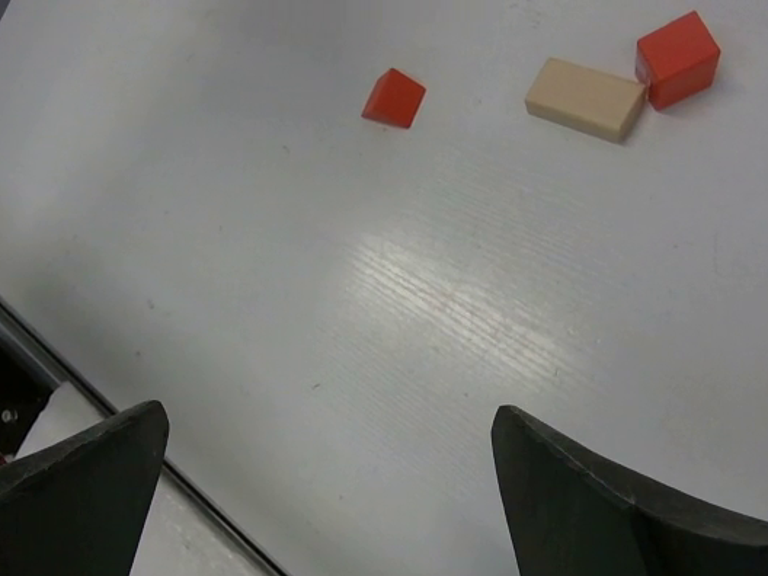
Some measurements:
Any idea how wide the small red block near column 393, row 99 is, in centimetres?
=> 3.2cm
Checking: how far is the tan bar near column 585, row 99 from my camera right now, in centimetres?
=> 31.5cm
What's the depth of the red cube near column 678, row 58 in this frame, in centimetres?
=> 28.3cm
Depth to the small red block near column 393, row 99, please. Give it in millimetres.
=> 375mm
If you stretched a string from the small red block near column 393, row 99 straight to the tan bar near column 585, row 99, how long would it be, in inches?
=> 4.8in
